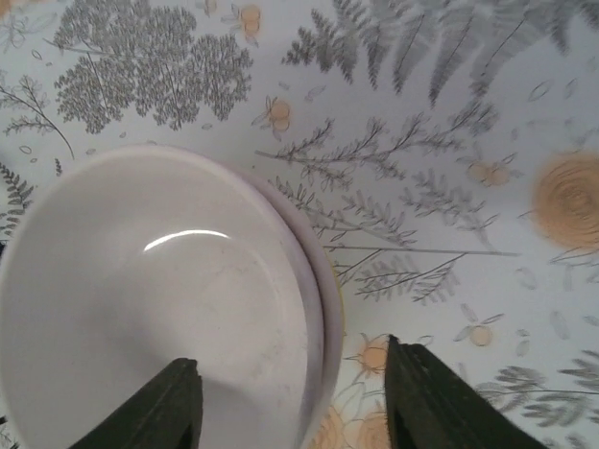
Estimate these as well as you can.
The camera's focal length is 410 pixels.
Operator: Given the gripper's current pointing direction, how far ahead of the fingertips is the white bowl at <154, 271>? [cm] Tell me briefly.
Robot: About 6cm, forward only.
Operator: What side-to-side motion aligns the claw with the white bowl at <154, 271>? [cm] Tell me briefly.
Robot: Roughly 5cm left for the white bowl at <154, 271>.
